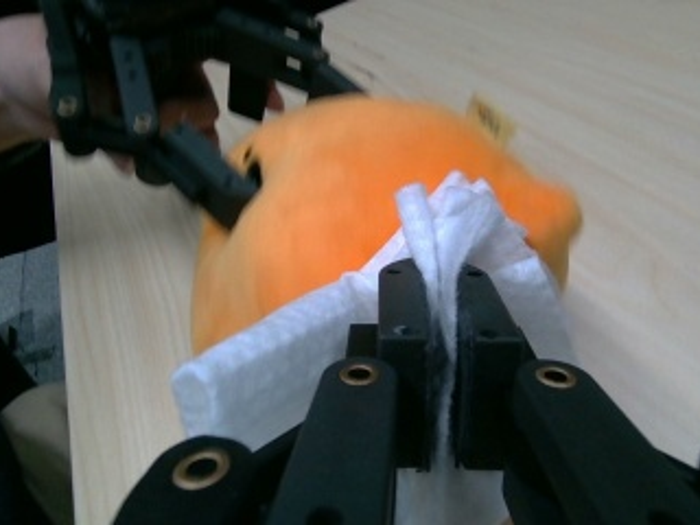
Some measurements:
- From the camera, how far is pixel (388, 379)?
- Approximately 6.6 centimetres.
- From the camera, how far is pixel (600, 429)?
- Approximately 5.4 centimetres.
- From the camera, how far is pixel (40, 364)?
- Approximately 124.9 centimetres.
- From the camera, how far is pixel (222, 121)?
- Approximately 39.7 centimetres.
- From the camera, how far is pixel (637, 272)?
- Approximately 19.5 centimetres.
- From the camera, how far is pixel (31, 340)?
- Approximately 131.9 centimetres.
